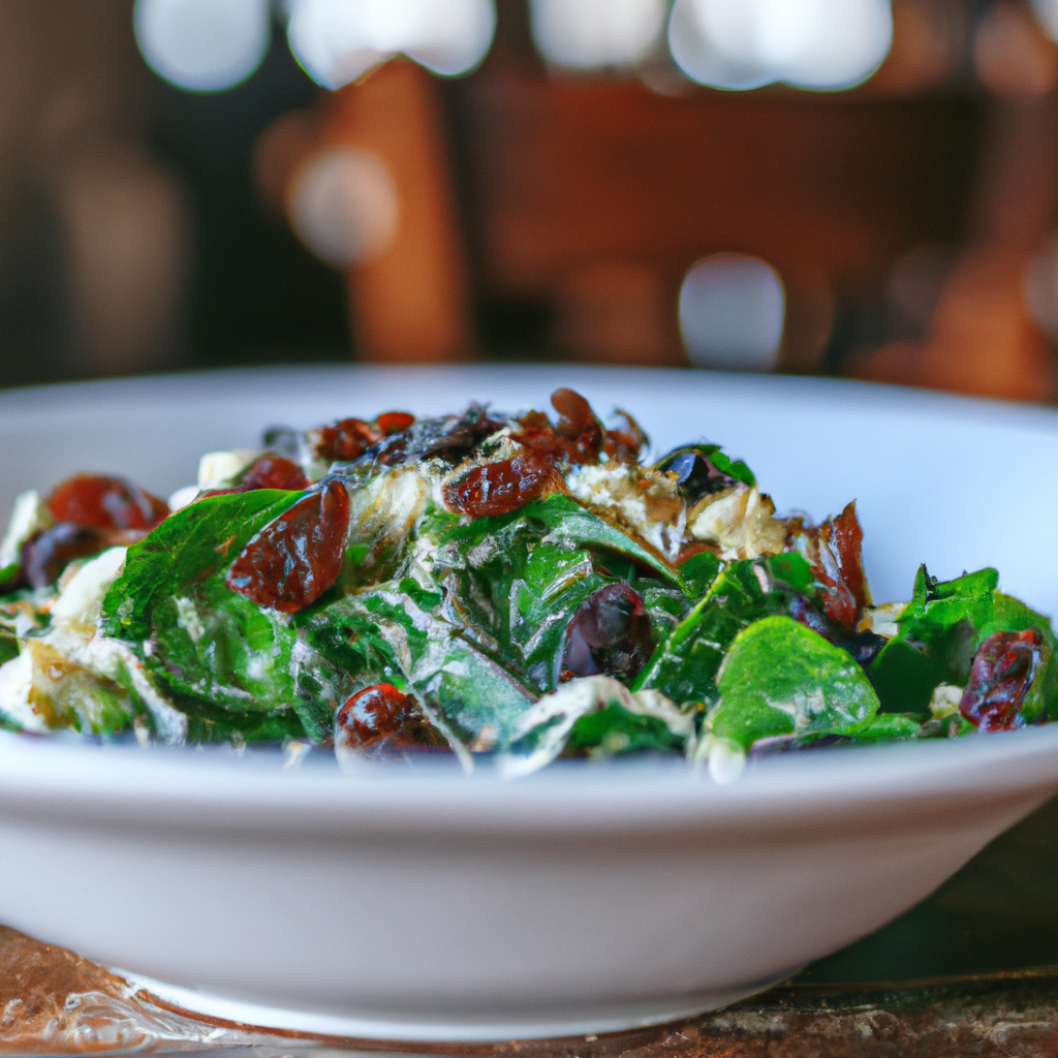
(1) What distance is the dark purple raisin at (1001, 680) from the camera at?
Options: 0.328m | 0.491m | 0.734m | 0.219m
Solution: 0.219m
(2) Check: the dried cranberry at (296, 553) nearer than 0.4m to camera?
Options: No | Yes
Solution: Yes
